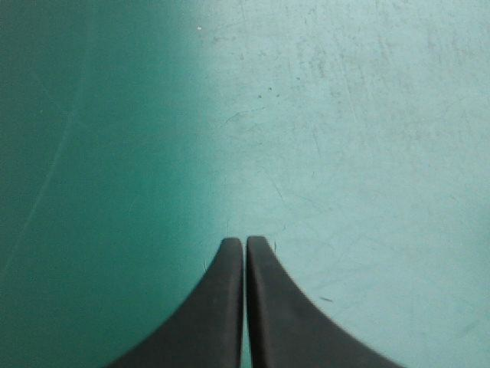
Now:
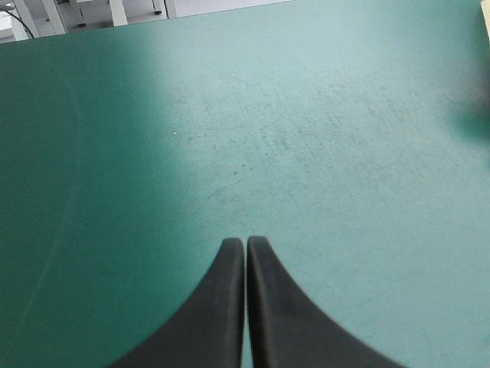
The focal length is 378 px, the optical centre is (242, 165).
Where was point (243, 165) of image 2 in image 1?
[270, 89]
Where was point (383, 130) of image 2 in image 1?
[436, 73]
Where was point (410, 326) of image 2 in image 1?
[399, 302]
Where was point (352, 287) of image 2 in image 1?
[354, 251]
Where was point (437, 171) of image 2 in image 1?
[480, 138]
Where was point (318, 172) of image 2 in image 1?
[350, 113]
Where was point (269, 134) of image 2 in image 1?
[306, 52]
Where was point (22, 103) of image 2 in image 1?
out of view
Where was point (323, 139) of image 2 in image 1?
[366, 71]
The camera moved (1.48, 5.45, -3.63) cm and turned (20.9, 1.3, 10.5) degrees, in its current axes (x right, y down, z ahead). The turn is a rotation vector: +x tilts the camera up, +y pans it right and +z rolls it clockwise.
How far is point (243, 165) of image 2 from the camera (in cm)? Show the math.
Match in image 1: (270, 89)
Lens distortion: small
Without the rotation = (270, 89) rotated by (-20.9, -1.3, -10.5) degrees = (260, 225)
Disparity in y = 225 - 165 = 60 px
Pixels from centre = 225 - 165 = 60 px
Depth = (focal length · move down - pixels from centre · move ahead) / disparity = (378 · 5.45 - 60 · (-3.63)) / 60 = (2060.1 - (-217.8)) / 60 = 2277.9 / 60 = 38.0 cm
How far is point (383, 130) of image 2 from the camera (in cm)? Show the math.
Match in image 1: (436, 73)
Lens distortion: small
Without the rotation = (436, 73) rotated by (-20.9, -1.3, -10.5) degrees = (412, 181)
Disparity in y = 181 - 130 = 51 px
Pixels from centre = 181 - 165 = 16 px
Depth = (focal length · move down - pixels from centre · move ahead) / disparity = (378 · 5.45 - 16 · (-3.63)) / 51 = (2060.1 - (-58.08)) / 51 = 2118.18 / 51 = 41.5 cm
